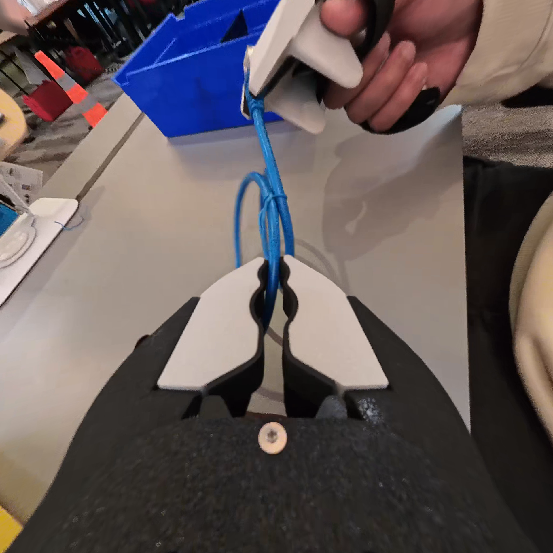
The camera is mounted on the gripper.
1. What distance is the bare grey table near (125, 239) from the camera at? Use millimeters.
333 millimetres
2. Report the depth difference of the blue bin near (191, 75) with respect to pixel (68, 382). Use millimeters.
64 millimetres
3. From where this photo was taken, how far away is pixel (66, 9)? Use millimeters.
1857 millimetres
4. What's the depth of pixel (166, 266) in this frame? Use millimeters.
284 millimetres
5. What distance is pixel (94, 3) from the camera at? Use millimeters.
3167 millimetres
6. pixel (485, 337) further than 400 millimetres from cam
no
